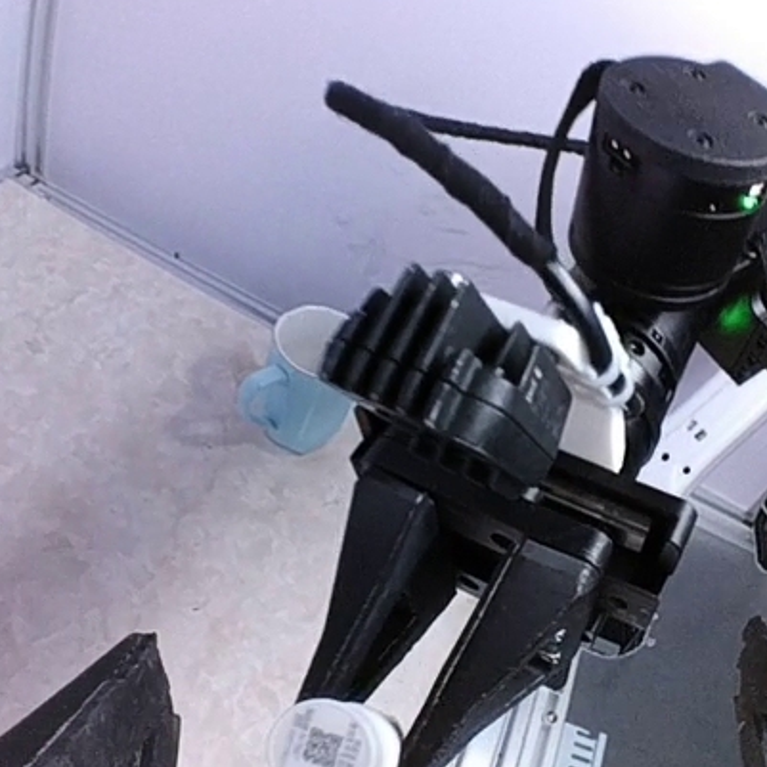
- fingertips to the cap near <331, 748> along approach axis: 0.5 in.
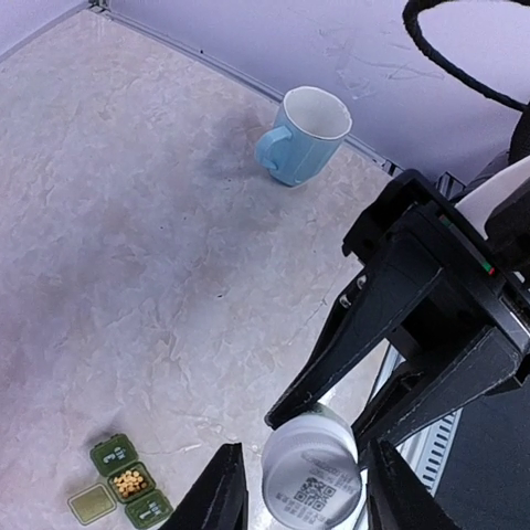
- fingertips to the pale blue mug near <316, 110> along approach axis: 16.3 in.
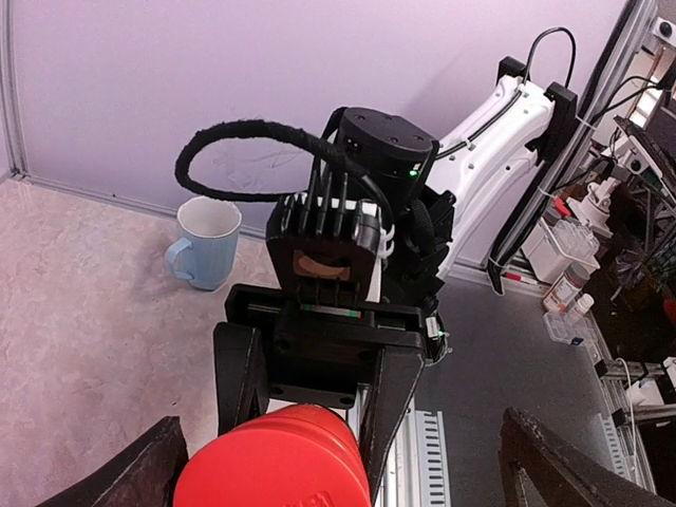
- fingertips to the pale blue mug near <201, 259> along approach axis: 13.1 in.
